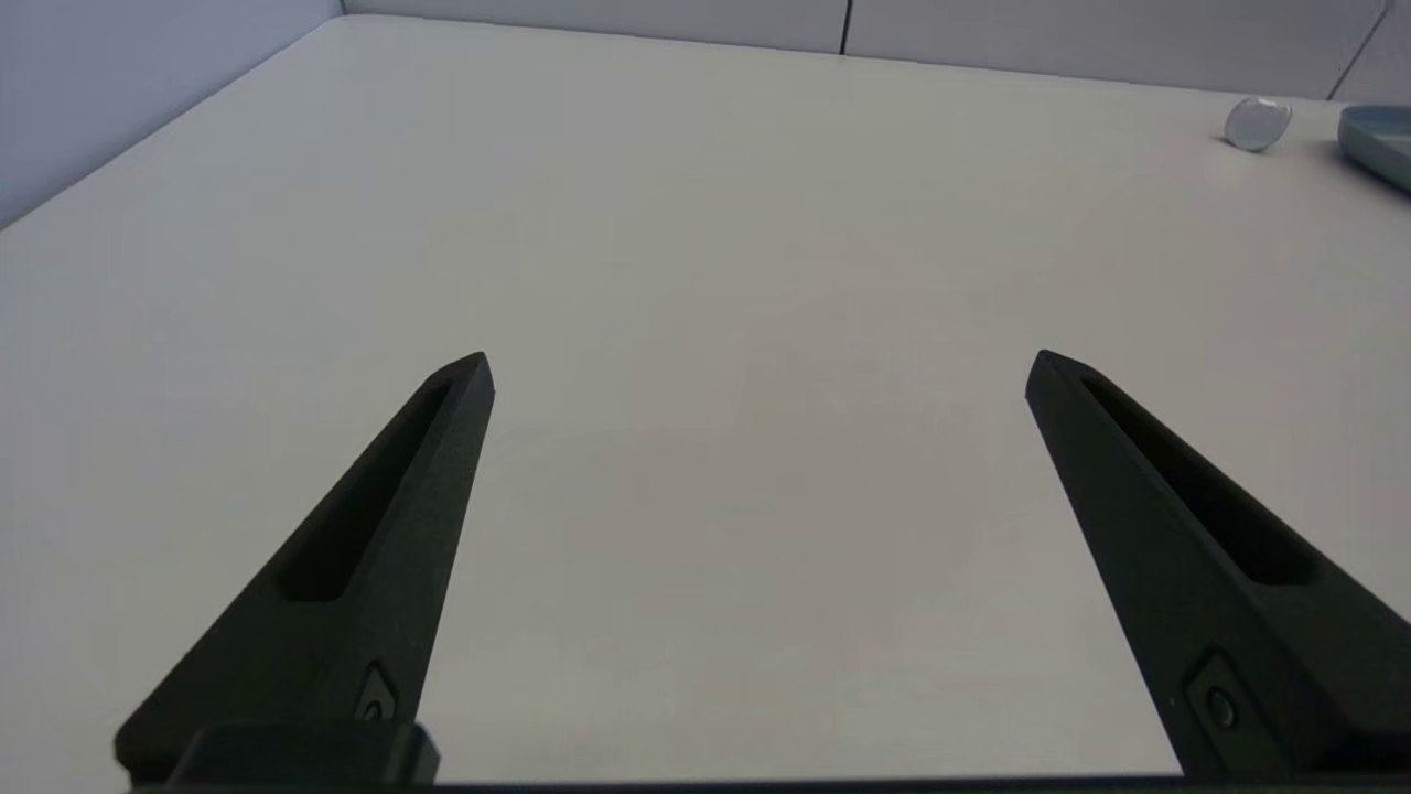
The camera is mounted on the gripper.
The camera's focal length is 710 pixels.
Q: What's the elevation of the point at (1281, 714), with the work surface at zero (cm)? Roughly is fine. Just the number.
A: 11
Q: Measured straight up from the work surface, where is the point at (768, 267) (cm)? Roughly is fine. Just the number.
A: 0
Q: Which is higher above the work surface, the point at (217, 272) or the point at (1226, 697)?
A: point at (1226, 697)
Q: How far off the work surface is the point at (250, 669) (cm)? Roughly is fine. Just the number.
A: 11
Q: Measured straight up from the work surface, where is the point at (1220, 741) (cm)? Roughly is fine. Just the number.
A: 10
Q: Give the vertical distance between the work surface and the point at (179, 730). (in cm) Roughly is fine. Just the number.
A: 11
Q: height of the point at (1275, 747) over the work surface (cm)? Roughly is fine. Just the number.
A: 11
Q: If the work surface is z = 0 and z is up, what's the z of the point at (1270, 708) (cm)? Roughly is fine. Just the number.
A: 11
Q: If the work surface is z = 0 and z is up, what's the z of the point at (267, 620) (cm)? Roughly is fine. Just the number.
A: 11
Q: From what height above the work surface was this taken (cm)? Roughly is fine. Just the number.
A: 18
